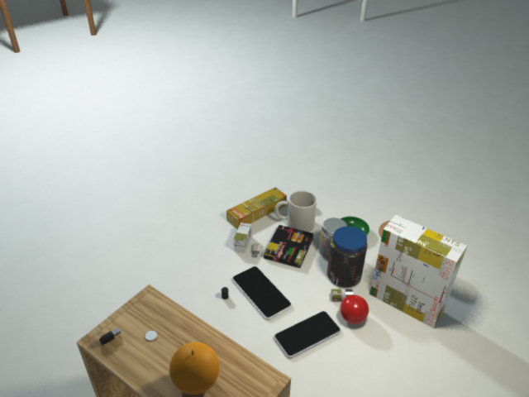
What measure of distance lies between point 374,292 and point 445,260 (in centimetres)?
22.9

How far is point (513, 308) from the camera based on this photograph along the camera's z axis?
117.7cm

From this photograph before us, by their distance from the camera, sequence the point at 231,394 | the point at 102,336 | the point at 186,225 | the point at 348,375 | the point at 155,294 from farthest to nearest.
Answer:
1. the point at 186,225
2. the point at 348,375
3. the point at 155,294
4. the point at 102,336
5. the point at 231,394

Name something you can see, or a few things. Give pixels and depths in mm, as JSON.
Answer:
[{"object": "box", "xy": [255, 208], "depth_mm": 1400}]

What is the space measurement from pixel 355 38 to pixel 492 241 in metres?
1.526

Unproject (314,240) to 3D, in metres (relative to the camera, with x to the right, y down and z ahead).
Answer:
(0.136, 0.113, 1.354)

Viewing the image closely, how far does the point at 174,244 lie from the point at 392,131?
0.933 metres

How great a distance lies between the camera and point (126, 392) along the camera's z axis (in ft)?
3.113

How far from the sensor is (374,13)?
9.399 ft

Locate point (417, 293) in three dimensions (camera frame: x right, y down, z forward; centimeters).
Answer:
(34.0, 21.0, 110.4)

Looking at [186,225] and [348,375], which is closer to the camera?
[348,375]

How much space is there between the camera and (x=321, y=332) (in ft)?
3.629

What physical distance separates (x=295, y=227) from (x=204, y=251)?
0.255 meters

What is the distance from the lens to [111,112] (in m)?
1.907

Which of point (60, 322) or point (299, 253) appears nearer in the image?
point (60, 322)

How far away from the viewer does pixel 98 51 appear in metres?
2.374

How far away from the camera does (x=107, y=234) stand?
1.362m

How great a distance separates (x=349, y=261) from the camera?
1161 millimetres
